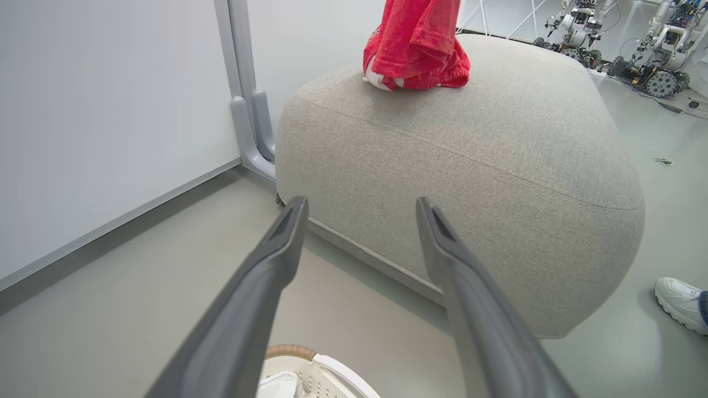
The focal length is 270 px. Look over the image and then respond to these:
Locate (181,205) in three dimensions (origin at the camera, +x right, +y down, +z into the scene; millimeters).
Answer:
(-463, -10, 700)

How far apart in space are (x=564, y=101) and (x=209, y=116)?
727 millimetres

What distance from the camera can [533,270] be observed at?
1.100 ft

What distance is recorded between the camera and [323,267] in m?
0.599

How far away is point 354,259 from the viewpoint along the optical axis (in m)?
0.625

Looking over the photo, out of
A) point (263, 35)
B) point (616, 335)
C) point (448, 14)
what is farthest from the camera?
point (263, 35)

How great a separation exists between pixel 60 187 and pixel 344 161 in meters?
0.508

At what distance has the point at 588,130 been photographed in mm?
371

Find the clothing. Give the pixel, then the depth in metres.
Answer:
[415, 43], 0.356 metres

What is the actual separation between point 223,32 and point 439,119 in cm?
52.4

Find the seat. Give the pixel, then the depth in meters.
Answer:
[470, 165], 0.345 meters

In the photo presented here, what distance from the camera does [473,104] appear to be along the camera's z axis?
0.403m

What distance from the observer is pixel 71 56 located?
15.20 inches

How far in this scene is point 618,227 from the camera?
0.293m

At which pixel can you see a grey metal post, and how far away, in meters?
(253,110), 0.725 meters

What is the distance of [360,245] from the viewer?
496 mm

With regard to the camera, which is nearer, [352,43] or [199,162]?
[199,162]

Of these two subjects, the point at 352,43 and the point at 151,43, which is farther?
the point at 352,43

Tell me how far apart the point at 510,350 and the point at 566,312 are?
393 mm

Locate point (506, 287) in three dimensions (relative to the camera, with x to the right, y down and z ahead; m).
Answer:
(0.208, 0.108, 0.364)
